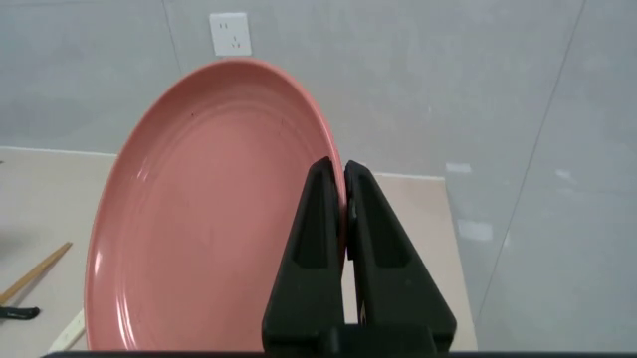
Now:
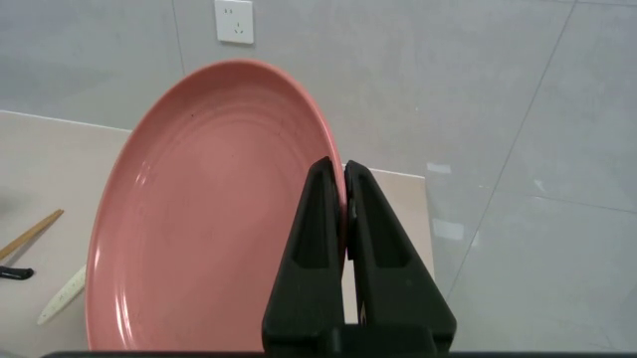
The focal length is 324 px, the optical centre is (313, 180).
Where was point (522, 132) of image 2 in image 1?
[546, 120]
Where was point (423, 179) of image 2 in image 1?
[443, 180]
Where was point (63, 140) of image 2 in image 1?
[72, 172]
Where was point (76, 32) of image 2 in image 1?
[77, 63]
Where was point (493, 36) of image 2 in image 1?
[504, 19]
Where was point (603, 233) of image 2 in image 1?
out of view
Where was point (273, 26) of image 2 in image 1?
[269, 35]
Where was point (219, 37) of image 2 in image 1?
[216, 52]
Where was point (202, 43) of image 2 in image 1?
[200, 60]
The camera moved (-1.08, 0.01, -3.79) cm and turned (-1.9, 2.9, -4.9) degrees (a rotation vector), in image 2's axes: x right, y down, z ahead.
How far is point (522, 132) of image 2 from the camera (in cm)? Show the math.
Same point in image 1: (546, 120)
Lens distortion: small
Corrected for the turn = (546, 120) rotated by (1.9, -2.9, 4.9) degrees = (528, 130)
Parallax in x = 528 - 522 = 6 px, too small to triangulate
Depth by eye ≈ 67.0 cm
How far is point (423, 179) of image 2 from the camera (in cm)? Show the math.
Same point in image 1: (443, 180)
Lens distortion: small
Corrected for the turn = (443, 180) rotated by (1.9, -2.9, 4.9) degrees = (424, 180)
Parallax in x = 424 - 423 = 1 px, too small to triangulate
Depth by eye ≈ 76.3 cm
